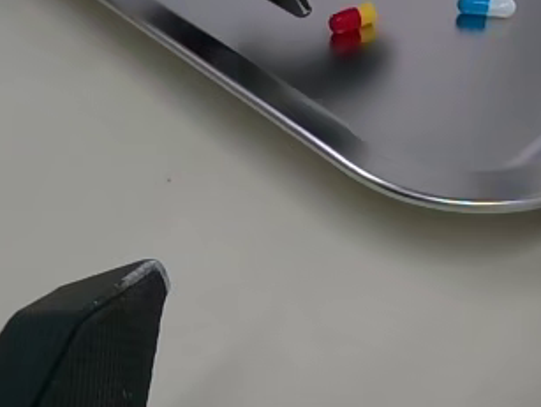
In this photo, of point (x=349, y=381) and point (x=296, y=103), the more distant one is point (x=296, y=103).
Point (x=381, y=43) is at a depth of 24.1cm.
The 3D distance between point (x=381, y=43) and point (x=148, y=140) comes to 8.7cm.
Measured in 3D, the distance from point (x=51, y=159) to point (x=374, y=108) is 10.1cm.
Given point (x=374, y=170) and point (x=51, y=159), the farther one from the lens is point (x=51, y=159).
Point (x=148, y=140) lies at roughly 22.0cm from the camera.
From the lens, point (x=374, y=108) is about 21.8cm away.
